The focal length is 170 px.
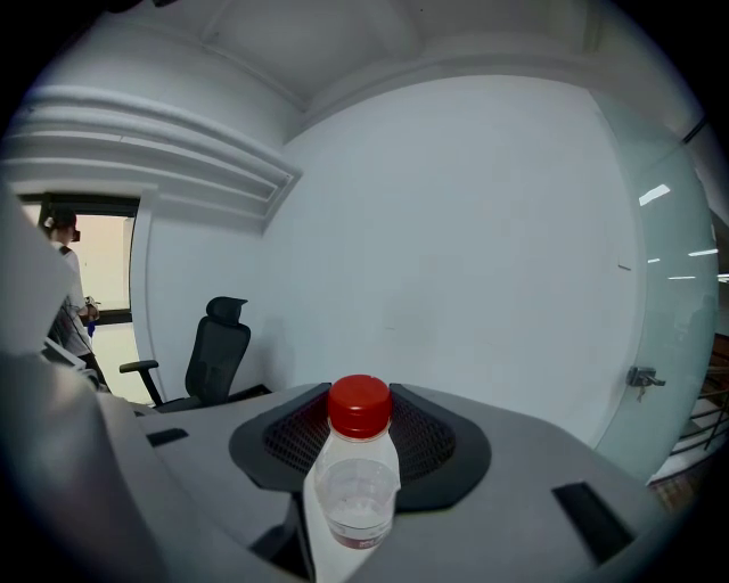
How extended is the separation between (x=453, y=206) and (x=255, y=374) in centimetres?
203.1

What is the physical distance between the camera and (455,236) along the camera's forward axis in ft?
2.102

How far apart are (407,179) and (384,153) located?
0.778 ft

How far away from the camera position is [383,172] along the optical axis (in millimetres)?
781

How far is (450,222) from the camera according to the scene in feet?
2.118

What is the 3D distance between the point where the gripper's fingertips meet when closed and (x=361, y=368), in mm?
858

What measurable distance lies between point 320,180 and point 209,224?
3.021 feet

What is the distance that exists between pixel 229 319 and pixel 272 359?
25.13 inches

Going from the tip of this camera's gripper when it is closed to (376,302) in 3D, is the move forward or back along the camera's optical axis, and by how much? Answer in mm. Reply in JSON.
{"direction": "forward", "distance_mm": 731}

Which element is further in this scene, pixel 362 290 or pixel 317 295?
pixel 317 295

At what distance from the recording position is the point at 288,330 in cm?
121.1

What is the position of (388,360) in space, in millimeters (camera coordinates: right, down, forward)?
(133, 304, 814)

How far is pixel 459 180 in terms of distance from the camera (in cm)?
60.5

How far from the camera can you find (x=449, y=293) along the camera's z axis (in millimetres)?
666

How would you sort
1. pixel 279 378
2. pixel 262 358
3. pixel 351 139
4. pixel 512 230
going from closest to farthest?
pixel 512 230
pixel 351 139
pixel 279 378
pixel 262 358

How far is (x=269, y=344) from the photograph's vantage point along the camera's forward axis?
1.378 meters

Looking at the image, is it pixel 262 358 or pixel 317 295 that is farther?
pixel 262 358

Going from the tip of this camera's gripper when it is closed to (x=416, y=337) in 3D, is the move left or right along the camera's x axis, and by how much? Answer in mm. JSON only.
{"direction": "right", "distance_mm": 251}

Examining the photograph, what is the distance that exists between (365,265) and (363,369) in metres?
0.548

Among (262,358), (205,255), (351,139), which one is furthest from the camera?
(262,358)

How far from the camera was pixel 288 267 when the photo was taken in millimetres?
1179

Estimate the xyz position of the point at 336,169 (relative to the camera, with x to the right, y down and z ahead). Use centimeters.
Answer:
(-15.8, -81.5, 93.2)

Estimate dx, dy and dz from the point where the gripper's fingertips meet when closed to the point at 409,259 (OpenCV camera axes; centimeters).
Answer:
(22.0, -22.9, 63.9)

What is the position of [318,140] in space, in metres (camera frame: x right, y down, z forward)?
(-0.326, -1.191, 1.012)

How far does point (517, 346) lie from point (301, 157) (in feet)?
5.902

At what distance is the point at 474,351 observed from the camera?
61.8 centimetres

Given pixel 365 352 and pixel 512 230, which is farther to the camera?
pixel 365 352
